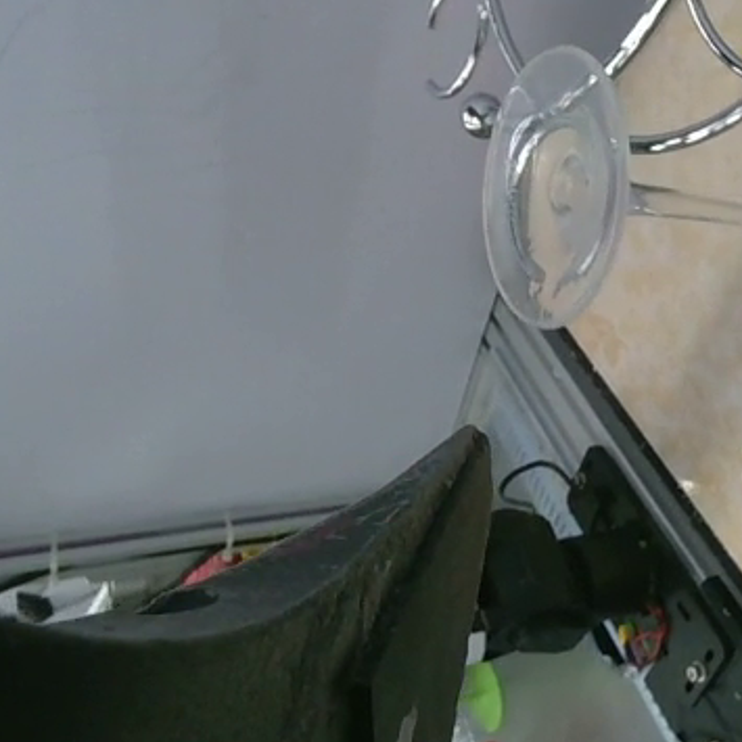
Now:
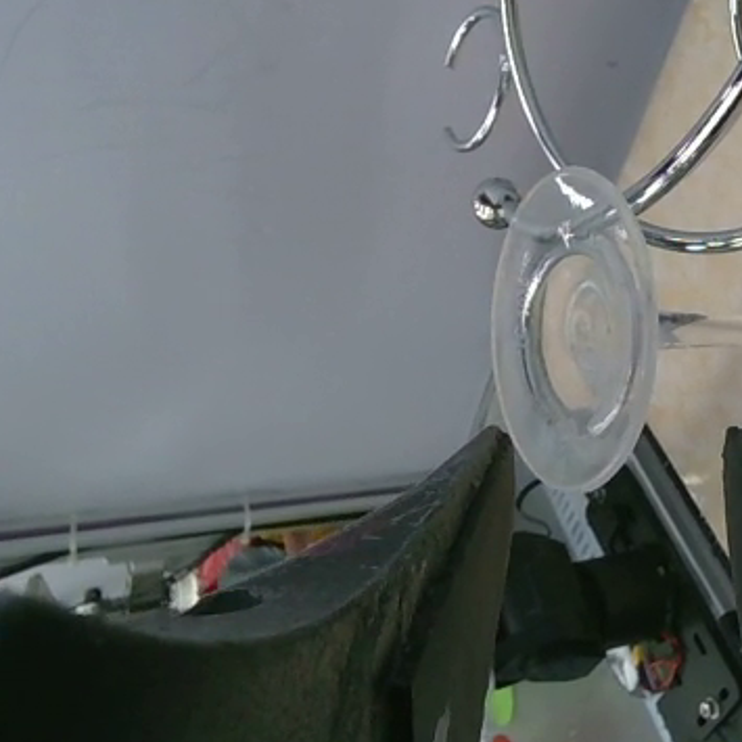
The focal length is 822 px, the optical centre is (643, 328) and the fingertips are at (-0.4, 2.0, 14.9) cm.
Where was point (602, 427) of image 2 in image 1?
[586, 266]
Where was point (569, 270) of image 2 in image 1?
[554, 143]
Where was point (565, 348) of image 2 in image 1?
[549, 211]
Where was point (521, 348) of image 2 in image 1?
[510, 221]
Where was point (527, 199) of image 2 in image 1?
[512, 95]
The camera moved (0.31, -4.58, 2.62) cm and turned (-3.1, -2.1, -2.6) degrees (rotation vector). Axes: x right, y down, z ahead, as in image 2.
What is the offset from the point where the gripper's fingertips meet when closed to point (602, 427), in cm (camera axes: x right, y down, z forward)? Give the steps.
Match in image 1: (586, 266)
Lens distortion: small
Without the rotation = (586, 266) rotated by (3.1, 2.1, 2.6) degrees = (620, 219)
Shift in y = 219 - 427 = -208 px
Pixels from centre = 219 - 328 = -109 px
Depth = (focal length · move down - pixels from centre · move ahead) / shift = (822 · (-4.58) - (-109) · 2.62) / (-208) = (-3764.76 - (-285.58)) / (-208) = -3479.18 / (-208) = 16.7 cm
Right of the camera = (x - centre x) · depth / focal length = (602 - 643) · 16.7 / 822 = -0.8 cm
Down from the camera = (y - centre y) · depth / focal length = (427 - 328) · 16.7 / 822 = 2.0 cm
From the fingertips = (right, down, depth) - fingertips = (-0.8, 2.0, 16.7) - (-0.4, 2.0, 14.9) = (-0.4, 0.0, 1.8) cm
Between the fingers? maybe
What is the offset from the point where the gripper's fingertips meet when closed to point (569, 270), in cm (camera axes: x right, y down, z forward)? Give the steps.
Match in image 1: (554, 143)
Lens distortion: small
Without the rotation = (554, 143) rotated by (3.1, 2.1, 2.6) degrees = (593, 93)
Shift in y = 93 - 270 = -177 px
Pixels from centre = 93 - 328 = -235 px
Depth = (focal length · move down - pixels from centre · move ahead) / shift = (822 · (-4.58) - (-235) · 2.62) / (-177) = (-3764.76 - (-615.7)) / (-177) = -3149.06 / (-177) = 17.8 cm
Right of the camera = (x - centre x) · depth / focal length = (569 - 643) · 17.8 / 822 = -1.6 cm
Down from the camera = (y - centre y) · depth / focal length = (270 - 328) · 17.8 / 822 = -1.3 cm
From the fingertips = (right, down, depth) - fingertips = (-1.6, -1.3, 17.8) - (-0.4, 2.0, 14.9) = (-1.2, -3.3, 2.9) cm
Between the fingers? no
